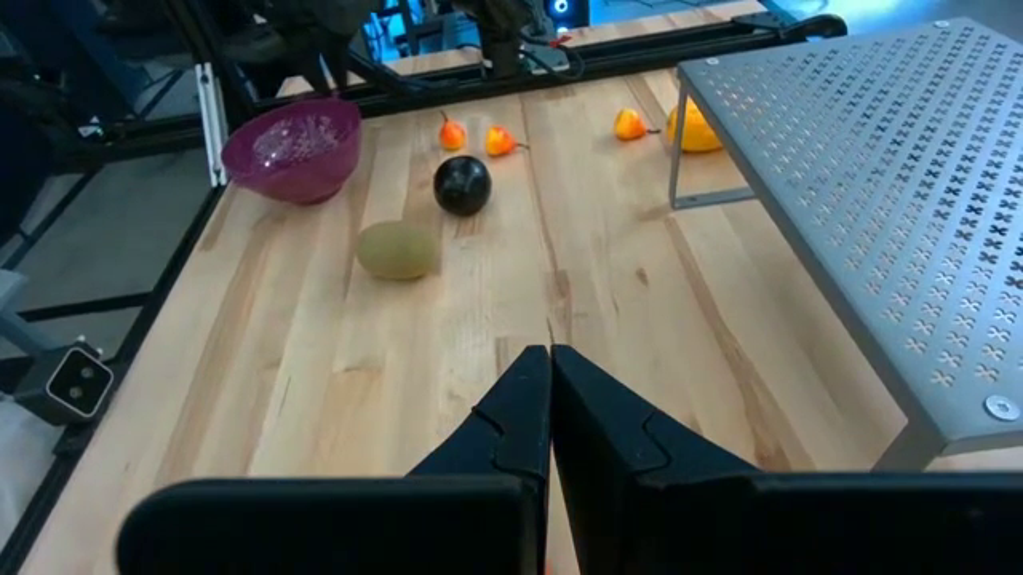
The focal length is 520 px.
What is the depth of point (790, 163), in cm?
29.7
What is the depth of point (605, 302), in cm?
42.2
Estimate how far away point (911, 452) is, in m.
0.201
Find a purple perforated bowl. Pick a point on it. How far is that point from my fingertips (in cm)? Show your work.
Where the fingertips would meet: at (560, 374), depth ~ 10.9 cm
Purple perforated bowl: at (307, 174), depth ~ 52.4 cm
Forward = object depth - fingertip depth = 52.4 - 10.9 = 41.5 cm
Right of the fingertips ~ -21.4 cm
Down from the fingertips ~ -13.0 cm
Total distance = sqrt(forward**2 + right**2 + down**2) = sqrt(41.5**2 + (-21.4)**2 + (-13.0)**2) = 48.5 cm
